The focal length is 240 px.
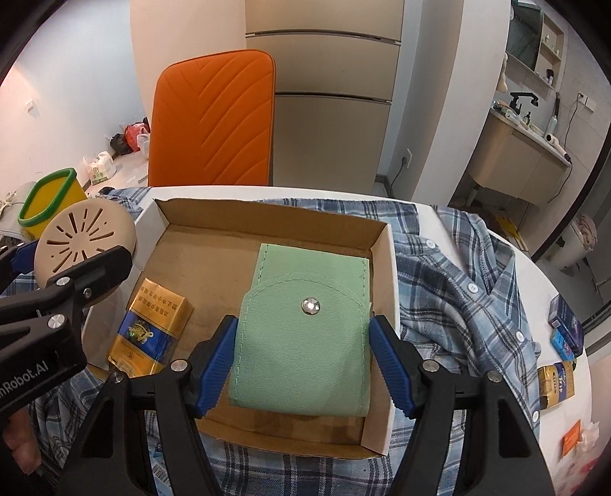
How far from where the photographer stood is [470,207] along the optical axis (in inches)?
57.11

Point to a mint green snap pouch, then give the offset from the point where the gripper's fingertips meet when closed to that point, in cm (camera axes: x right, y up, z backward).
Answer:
(306, 336), offset (-0.1, -0.3, 1.6)

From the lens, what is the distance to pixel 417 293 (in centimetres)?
20.0

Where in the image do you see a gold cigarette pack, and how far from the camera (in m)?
[151, 328], 0.151 m

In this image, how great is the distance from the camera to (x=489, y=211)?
145.6 cm

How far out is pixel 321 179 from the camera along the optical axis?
0.99m

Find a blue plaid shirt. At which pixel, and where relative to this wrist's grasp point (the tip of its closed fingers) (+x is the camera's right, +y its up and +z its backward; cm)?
(458, 290), offset (13.4, 0.7, -4.3)

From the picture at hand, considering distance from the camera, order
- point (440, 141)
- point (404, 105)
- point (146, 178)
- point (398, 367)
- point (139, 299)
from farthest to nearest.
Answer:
point (146, 178) > point (404, 105) > point (440, 141) > point (139, 299) > point (398, 367)

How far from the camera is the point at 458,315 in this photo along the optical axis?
0.543 ft

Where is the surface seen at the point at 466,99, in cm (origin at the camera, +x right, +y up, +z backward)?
(66.7, 65.3, -62.5)

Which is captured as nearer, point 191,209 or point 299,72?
point 191,209

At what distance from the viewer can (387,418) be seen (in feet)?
0.35

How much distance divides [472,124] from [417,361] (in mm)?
1125

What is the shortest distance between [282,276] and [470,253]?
9.12 inches

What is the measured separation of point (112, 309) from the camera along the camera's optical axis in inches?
6.19

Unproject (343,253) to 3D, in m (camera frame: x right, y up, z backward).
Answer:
(0.037, 0.004, -0.222)

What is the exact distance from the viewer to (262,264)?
129mm

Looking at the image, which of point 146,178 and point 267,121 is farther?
point 146,178

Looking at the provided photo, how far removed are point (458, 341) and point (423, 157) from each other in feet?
3.44

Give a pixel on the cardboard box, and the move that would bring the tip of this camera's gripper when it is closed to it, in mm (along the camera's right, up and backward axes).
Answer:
[267,214], offset (-35, 76, -80)

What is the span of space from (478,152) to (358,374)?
130.7 centimetres
